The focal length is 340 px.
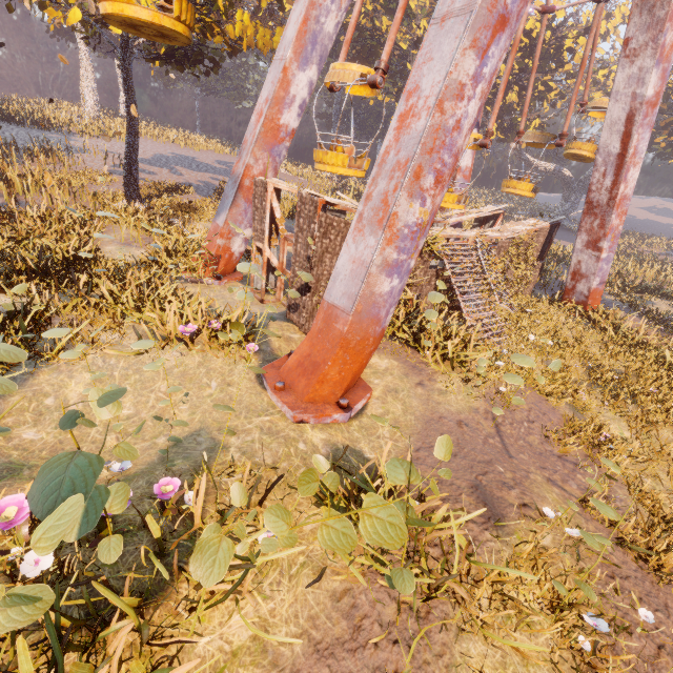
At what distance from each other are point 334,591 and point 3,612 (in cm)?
336

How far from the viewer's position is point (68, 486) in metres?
2.33

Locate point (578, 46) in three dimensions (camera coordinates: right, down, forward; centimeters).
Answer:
(2395, -2863, 3325)

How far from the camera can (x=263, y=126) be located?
11.7 metres

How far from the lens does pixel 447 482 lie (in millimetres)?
6148

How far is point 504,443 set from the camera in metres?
7.50

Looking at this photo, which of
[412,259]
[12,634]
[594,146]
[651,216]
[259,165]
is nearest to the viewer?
[12,634]

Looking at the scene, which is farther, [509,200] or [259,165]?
[509,200]

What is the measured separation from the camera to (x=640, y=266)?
2861cm

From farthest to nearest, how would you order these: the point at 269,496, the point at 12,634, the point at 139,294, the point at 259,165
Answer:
the point at 259,165
the point at 139,294
the point at 269,496
the point at 12,634

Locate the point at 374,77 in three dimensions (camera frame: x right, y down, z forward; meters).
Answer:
(0.99, -6.70, 8.70)

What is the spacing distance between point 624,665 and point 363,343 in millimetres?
5793

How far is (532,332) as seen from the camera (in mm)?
12664

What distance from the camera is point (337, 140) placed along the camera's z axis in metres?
9.53

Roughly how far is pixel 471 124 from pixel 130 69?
17569 millimetres

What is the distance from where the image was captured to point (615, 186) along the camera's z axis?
1285 cm

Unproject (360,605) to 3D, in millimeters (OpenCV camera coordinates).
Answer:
(300, 3409, 4270)

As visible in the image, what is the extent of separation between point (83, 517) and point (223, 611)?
2.32 meters

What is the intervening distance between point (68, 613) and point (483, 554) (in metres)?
4.91

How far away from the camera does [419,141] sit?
651cm

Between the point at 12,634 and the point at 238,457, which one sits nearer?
the point at 12,634

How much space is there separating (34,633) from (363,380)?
6567 mm

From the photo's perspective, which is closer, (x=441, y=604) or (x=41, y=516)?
(x=41, y=516)
